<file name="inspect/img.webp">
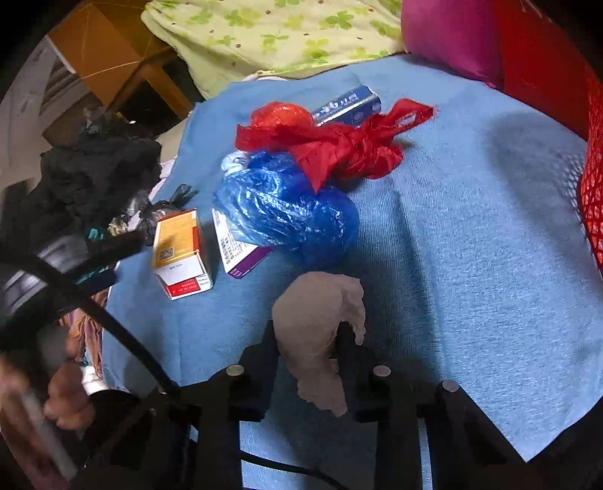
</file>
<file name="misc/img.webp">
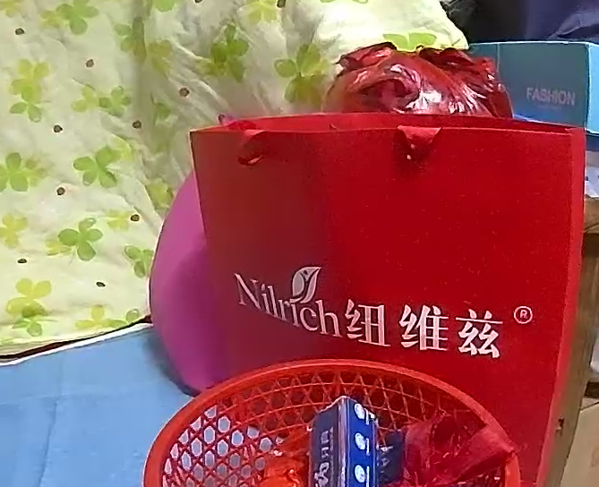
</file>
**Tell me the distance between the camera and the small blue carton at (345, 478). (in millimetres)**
Approximately 300 millimeters.

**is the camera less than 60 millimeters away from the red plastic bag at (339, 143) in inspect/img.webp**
No

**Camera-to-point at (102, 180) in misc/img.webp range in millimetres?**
It's about 1152 millimeters away.

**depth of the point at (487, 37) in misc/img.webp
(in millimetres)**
I'd estimate 734 millimeters.

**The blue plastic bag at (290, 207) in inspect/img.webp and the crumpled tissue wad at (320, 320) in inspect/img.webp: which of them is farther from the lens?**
Looks like the blue plastic bag.

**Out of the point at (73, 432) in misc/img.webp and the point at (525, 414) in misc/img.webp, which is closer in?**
The point at (525, 414) in misc/img.webp is closest.

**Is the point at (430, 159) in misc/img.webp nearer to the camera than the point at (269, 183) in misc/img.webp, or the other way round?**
The point at (430, 159) in misc/img.webp sits closer.

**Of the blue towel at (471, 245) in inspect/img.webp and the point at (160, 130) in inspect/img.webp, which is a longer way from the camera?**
Probably the point at (160, 130) in inspect/img.webp.

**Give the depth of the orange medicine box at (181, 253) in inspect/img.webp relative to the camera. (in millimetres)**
Roughly 178 millimeters from the viewpoint.

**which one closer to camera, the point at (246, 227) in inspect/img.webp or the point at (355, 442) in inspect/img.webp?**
Pretty sure it's the point at (355, 442) in inspect/img.webp.

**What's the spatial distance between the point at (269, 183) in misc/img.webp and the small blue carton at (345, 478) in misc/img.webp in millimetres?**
The distance is about 233 millimeters.

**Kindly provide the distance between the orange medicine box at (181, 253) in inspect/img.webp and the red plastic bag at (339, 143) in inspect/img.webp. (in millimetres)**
I get 152 millimeters.

